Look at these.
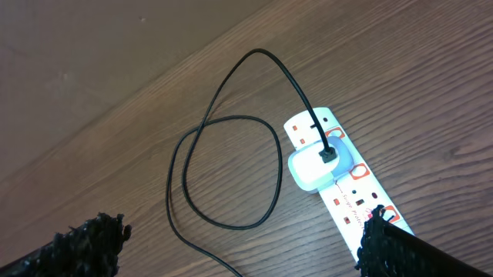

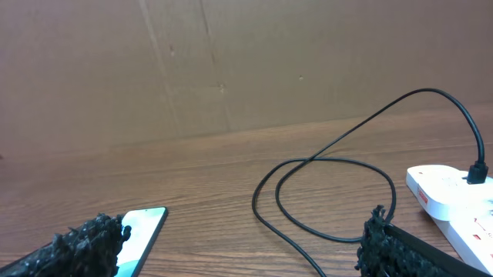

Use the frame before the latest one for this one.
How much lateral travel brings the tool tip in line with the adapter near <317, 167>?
right 8.1 cm
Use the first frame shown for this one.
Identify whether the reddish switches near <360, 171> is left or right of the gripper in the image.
right
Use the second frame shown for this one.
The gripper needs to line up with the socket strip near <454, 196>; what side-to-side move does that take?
right 21.7 cm
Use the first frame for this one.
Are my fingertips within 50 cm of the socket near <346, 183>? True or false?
true
